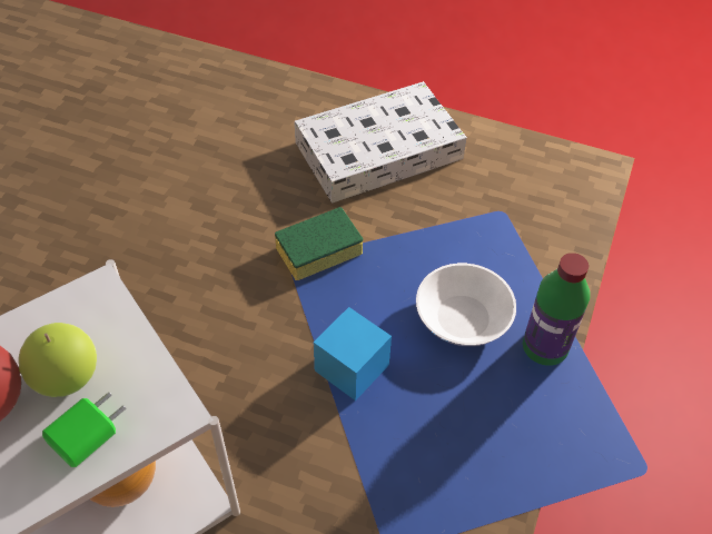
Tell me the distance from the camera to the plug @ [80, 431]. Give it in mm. 703
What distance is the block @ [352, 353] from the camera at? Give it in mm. 942
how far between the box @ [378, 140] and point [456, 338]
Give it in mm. 311
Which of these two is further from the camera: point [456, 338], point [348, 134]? point [348, 134]
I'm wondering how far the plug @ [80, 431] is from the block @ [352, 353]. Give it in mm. 328
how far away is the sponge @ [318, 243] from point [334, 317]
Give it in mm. 98
